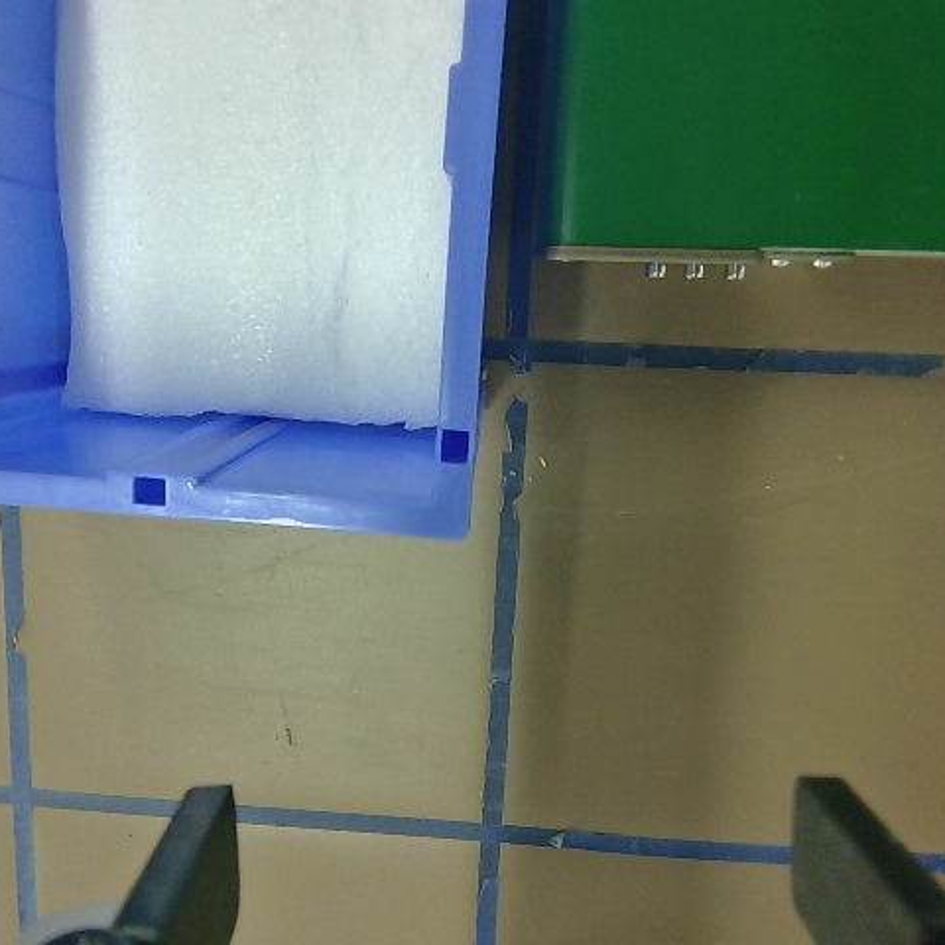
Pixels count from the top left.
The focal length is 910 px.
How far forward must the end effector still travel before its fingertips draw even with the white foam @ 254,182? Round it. Still 24 centimetres.
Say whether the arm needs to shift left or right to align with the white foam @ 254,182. The answer is left.
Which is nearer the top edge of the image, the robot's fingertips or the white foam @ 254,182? The white foam @ 254,182 is nearer the top of the image than the robot's fingertips.
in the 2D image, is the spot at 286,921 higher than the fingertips No.
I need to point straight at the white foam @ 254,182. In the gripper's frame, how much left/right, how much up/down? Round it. Move the gripper 9 centimetres to the left and 16 centimetres up.
